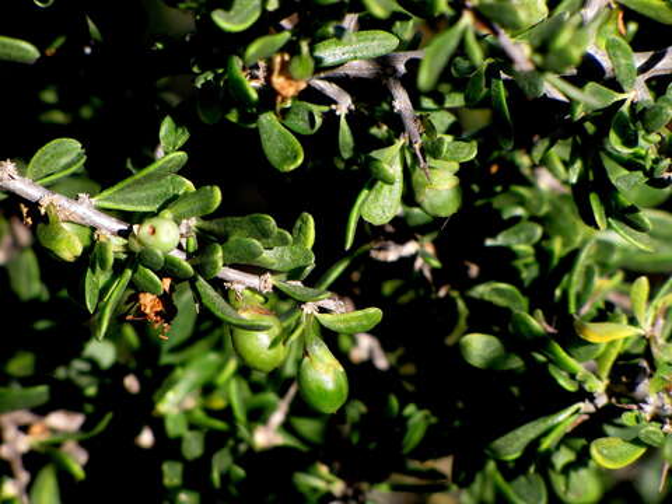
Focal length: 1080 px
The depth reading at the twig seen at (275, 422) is 205 mm.
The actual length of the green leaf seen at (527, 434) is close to 17 mm.
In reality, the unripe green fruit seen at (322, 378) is 7 mm wide.
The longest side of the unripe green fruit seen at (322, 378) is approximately 11 mm.
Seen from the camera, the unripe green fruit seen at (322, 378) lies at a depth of 155 mm.
